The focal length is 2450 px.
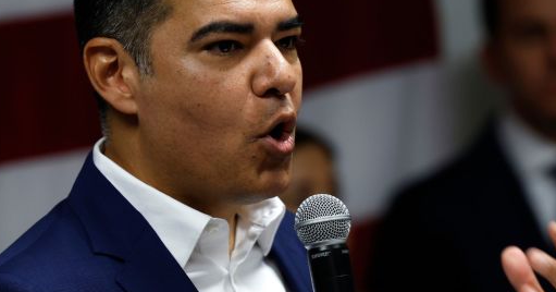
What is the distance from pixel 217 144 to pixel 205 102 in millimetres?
55

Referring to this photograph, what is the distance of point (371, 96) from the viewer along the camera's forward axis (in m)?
6.95

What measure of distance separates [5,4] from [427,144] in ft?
5.71

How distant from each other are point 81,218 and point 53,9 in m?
2.81

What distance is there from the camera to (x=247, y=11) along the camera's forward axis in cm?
299

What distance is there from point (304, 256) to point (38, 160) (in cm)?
233

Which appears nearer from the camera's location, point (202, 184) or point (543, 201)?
point (202, 184)

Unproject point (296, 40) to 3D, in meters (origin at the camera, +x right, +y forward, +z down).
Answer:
(0.02, 3.19, -0.14)

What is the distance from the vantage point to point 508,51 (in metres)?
6.77

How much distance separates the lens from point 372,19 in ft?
22.7

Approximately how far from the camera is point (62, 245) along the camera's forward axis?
119 inches

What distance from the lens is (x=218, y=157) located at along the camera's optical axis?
120 inches

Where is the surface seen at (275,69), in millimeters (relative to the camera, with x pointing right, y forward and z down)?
(-3, 2987, -93)

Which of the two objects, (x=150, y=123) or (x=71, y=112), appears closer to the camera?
(x=150, y=123)

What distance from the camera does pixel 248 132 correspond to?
3000 millimetres

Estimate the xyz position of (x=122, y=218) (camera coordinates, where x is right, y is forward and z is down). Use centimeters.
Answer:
(-20, 308, 9)

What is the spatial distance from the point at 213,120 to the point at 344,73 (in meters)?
3.89

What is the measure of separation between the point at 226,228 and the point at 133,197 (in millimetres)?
132

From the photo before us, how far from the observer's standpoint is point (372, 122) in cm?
697

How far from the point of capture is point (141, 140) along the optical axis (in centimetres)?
315
